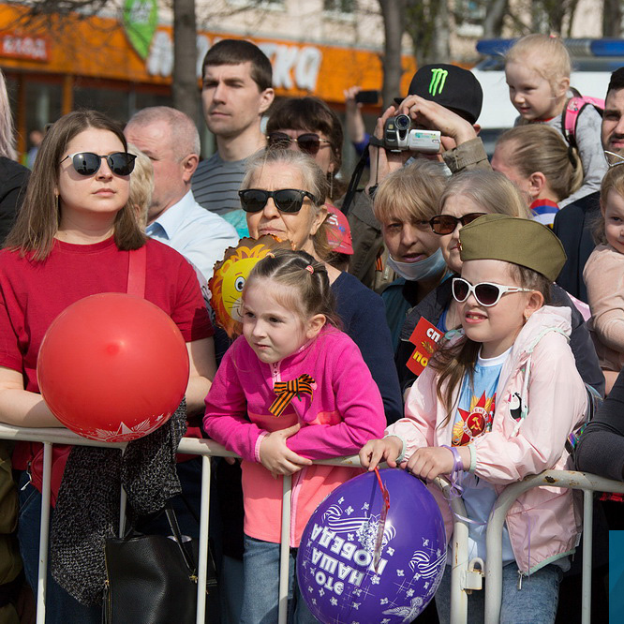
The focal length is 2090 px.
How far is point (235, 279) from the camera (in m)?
7.355
